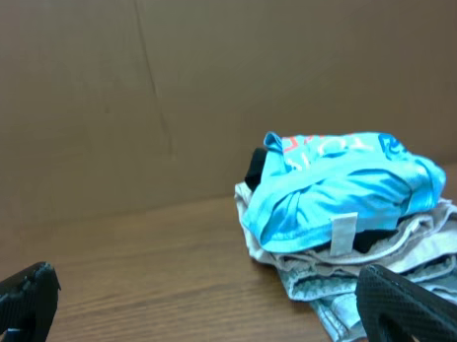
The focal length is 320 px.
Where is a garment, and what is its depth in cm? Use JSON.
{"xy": [345, 182], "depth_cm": 34.7}
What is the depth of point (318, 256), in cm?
34.8
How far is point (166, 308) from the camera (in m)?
0.42
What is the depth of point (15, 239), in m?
0.69
